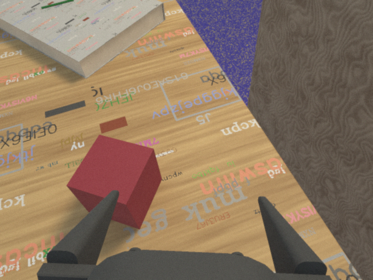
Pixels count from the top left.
What is the depth value of the block @ (119,174)?
1: 418 mm 2: 242 mm

2

What is the depth value of the book @ (80,28)?
1: 201 mm 2: 46 mm 3: 96 mm 4: 421 mm

4

What is the depth value of the hex key @ (57,4)?
1: 464 mm 2: 292 mm

1

What is the depth value of the spot at (17,238)?
1: 272 mm 2: 129 mm

1

What is the depth value of the spot at (116,214)?
1: 921 mm 2: 257 mm 3: 487 mm

2

What is the depth value of the spot at (208,27)?
1: 3300 mm 2: 521 mm 3: 964 mm 4: 1783 mm

4

What's the depth of the spot at (349,44) in this frame?
1: 325 mm 2: 88 mm 3: 623 mm 4: 170 mm

3

